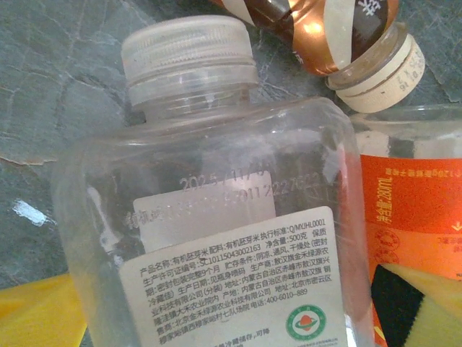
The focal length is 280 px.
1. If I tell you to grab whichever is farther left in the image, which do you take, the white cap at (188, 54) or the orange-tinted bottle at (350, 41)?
The white cap
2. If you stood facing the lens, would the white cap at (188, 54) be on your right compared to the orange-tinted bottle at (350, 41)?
Yes
